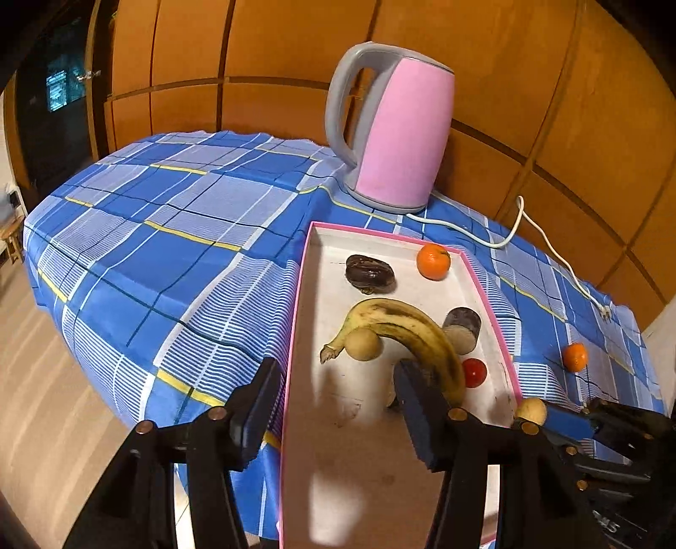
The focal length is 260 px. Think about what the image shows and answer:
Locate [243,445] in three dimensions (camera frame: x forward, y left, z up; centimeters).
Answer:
(6.6, 2.8, -4.6)

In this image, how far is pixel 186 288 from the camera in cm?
21.4

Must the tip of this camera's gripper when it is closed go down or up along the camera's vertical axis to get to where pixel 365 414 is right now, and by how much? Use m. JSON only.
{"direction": "down", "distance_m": 0.051}

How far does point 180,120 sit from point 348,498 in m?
0.954

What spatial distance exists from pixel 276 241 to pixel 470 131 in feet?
1.431

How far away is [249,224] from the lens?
0.298m

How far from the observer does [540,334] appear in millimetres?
272

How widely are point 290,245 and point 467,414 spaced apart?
0.251 metres

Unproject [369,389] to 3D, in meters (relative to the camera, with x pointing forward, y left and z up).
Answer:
(0.184, -0.025, -0.071)

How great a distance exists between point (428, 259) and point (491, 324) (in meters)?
0.096

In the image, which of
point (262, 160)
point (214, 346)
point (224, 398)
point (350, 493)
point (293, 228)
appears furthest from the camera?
point (262, 160)

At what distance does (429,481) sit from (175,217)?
394mm

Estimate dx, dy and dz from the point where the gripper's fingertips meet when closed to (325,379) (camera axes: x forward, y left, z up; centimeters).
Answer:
(5.3, 0.8, -2.8)

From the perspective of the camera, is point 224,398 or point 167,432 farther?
point 224,398

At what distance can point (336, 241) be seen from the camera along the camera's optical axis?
281 millimetres

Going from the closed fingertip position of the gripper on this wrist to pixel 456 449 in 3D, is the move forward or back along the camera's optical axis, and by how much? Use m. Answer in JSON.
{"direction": "back", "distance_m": 0.070}

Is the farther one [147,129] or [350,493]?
[147,129]

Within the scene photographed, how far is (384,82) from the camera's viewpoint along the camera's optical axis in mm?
243

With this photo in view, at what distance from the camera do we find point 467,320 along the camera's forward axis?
203 mm

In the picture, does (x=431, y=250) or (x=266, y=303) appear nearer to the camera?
(x=266, y=303)

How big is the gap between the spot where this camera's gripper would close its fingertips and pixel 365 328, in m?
0.070

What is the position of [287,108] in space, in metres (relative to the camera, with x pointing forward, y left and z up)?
(0.489, 0.116, 0.440)

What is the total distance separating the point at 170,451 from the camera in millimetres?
61

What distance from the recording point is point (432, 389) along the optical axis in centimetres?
9.1

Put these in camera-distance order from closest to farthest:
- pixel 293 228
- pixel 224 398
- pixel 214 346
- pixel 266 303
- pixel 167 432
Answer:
1. pixel 167 432
2. pixel 224 398
3. pixel 214 346
4. pixel 266 303
5. pixel 293 228

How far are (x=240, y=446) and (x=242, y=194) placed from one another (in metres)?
0.353

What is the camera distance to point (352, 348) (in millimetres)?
187
